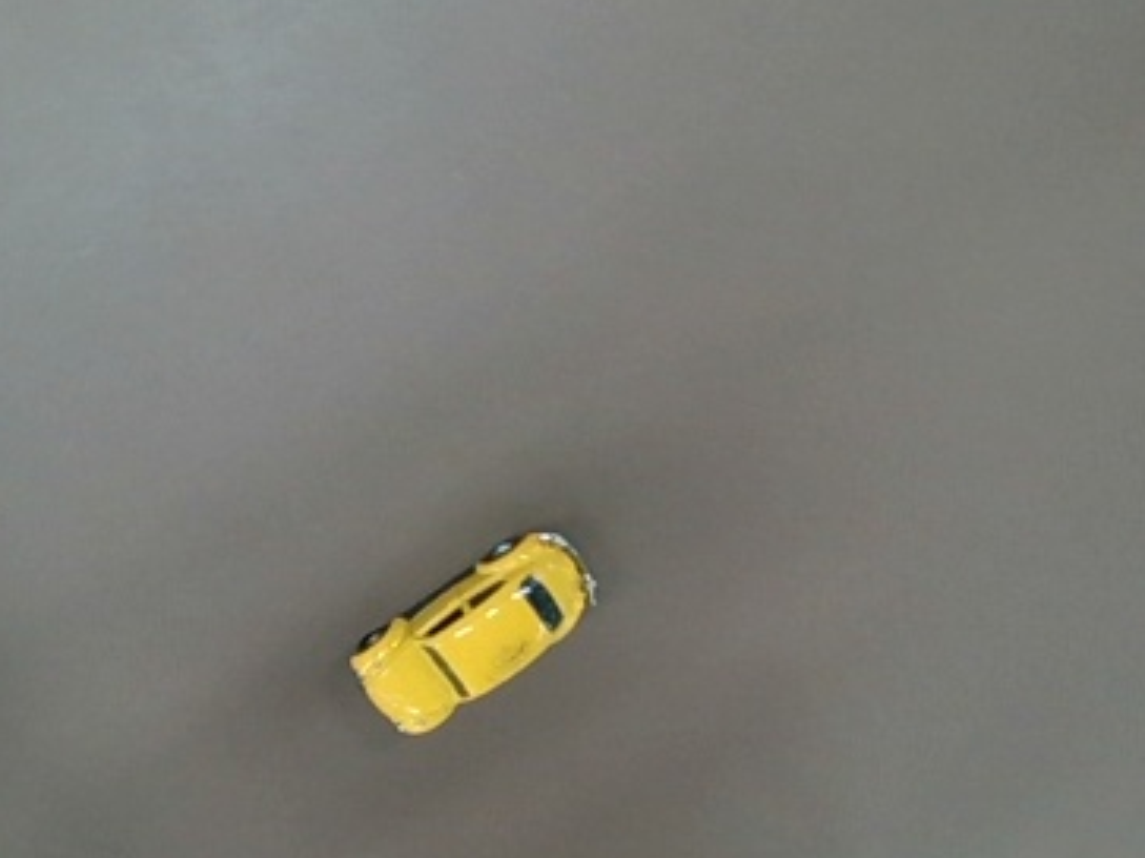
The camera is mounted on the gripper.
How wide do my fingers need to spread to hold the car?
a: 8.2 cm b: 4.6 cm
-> b
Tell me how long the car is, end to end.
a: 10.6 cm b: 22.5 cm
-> a
